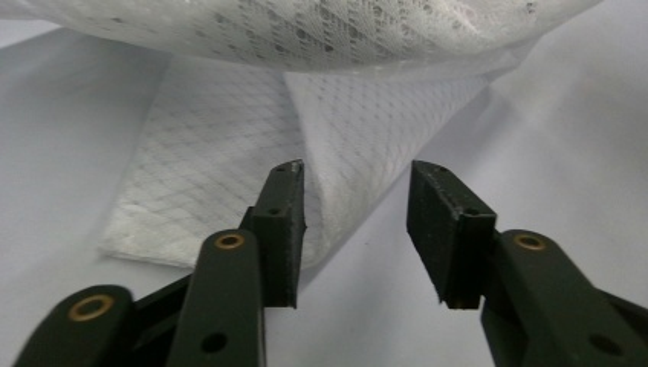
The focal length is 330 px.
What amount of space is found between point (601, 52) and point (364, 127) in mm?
235

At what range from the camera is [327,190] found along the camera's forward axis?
0.121m

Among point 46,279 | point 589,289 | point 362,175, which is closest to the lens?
point 589,289

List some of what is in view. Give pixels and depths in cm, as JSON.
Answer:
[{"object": "cloth", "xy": [230, 144], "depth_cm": 12.3}]

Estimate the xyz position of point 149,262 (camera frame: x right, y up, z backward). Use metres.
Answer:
(-0.055, -0.025, -0.104)

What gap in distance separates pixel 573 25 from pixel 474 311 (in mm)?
255

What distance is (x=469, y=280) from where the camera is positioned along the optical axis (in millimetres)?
75

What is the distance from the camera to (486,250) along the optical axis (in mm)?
72

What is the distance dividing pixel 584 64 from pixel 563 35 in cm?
2.7

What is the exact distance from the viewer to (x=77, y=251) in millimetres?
100

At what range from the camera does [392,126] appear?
153mm

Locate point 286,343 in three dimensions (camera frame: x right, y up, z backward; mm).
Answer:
(-12, -52, -107)

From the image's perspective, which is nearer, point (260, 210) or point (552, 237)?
point (260, 210)

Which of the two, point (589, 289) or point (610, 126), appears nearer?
point (589, 289)

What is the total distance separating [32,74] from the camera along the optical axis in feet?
0.387

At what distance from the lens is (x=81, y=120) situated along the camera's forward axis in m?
0.116

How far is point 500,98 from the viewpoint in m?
0.195
